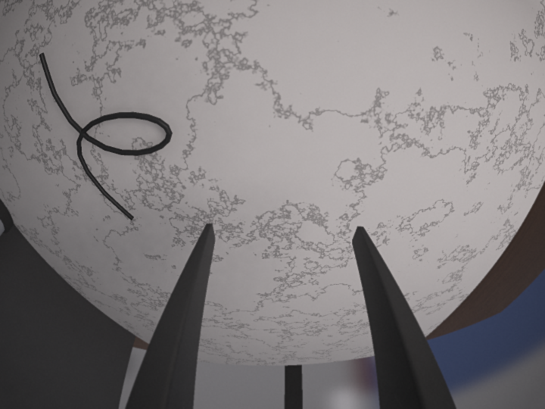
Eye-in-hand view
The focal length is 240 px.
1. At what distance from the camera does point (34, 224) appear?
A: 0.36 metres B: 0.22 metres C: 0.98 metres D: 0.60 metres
B
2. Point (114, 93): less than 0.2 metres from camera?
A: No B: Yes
B
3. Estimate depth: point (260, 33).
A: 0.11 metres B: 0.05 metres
A
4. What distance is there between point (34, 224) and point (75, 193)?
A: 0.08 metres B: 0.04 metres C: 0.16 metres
C
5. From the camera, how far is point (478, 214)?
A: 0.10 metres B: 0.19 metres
B
